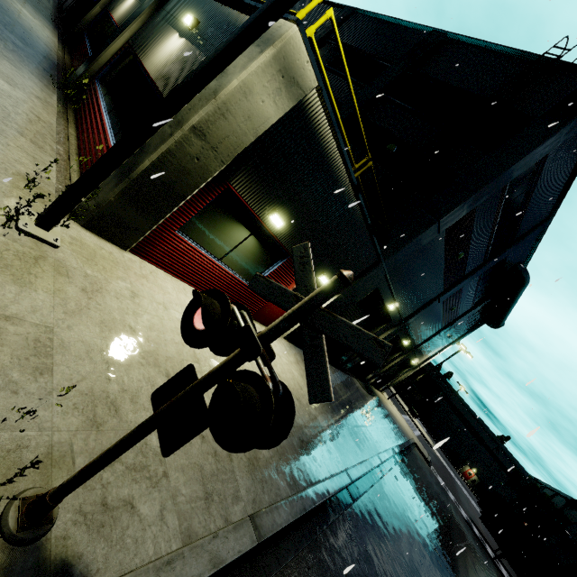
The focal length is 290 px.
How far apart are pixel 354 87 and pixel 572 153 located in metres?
10.6

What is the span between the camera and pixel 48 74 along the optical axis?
28.5 feet

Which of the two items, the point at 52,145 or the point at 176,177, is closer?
the point at 176,177

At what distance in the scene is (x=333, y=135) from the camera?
20.8 feet

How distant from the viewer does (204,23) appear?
6902 mm

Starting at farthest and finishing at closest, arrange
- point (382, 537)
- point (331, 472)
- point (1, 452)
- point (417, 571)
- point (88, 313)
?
1. point (417, 571)
2. point (382, 537)
3. point (331, 472)
4. point (88, 313)
5. point (1, 452)

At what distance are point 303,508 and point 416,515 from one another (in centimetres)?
1051

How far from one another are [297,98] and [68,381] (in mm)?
5544

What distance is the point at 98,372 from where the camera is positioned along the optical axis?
11.5 feet

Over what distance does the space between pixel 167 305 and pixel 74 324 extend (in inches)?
86.6

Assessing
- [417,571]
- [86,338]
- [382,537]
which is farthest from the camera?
[417,571]

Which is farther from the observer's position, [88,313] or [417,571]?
[417,571]

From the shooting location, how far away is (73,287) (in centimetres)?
404

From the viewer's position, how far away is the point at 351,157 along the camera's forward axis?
785 centimetres

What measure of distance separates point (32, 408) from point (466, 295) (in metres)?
23.1

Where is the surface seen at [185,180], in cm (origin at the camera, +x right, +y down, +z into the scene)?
(-192, -200, 537)

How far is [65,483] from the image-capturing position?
6.73 ft

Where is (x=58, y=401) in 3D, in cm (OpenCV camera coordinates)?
(-230, 113, 289)

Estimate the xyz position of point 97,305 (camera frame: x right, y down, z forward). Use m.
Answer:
(-2.78, 0.24, 4.21)

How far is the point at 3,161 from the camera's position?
4.49 metres

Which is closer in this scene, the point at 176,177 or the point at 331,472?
the point at 176,177

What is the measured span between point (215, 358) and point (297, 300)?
466cm

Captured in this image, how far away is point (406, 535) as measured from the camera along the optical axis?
31.8ft
